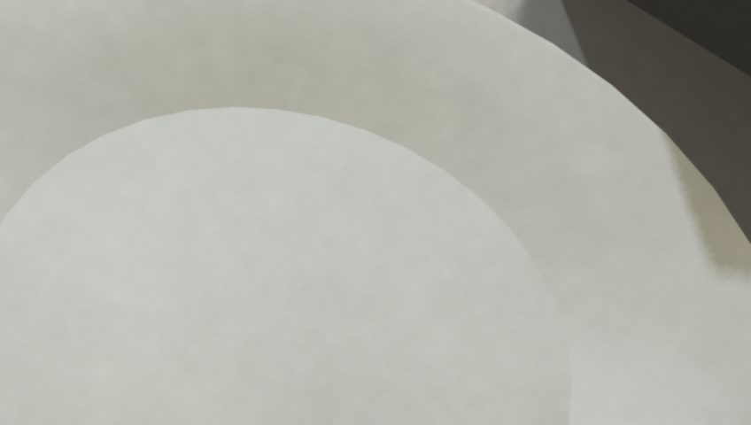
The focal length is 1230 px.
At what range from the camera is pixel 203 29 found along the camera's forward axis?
0.349 meters

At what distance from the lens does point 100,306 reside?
0.944ft

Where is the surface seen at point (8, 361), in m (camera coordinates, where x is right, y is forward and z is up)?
(-0.082, 0.272, -0.033)

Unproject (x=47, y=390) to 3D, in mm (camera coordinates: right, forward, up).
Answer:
(-72, 270, -39)

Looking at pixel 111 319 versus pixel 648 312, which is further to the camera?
pixel 648 312

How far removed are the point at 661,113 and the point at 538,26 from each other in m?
0.051

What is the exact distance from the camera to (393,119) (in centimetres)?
35.1

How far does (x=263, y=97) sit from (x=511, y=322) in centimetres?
9.6

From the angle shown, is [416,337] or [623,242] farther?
[623,242]

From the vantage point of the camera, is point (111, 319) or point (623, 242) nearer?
point (111, 319)

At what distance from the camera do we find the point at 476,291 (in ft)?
1.044

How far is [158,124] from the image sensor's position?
331 mm

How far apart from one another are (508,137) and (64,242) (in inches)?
5.09

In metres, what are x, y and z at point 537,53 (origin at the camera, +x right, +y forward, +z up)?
(0.048, 0.365, 0.047)

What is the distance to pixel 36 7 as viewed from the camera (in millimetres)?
331

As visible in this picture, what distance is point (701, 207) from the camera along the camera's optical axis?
33.7 cm

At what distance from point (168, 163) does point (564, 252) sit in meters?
0.109

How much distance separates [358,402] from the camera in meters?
0.287

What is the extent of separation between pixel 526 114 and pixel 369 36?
0.052 metres

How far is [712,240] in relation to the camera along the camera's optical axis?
330 millimetres

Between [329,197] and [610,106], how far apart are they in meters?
0.089

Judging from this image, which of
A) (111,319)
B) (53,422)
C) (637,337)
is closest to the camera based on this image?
(53,422)

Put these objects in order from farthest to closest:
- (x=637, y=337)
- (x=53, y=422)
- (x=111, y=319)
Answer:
(x=637, y=337), (x=111, y=319), (x=53, y=422)
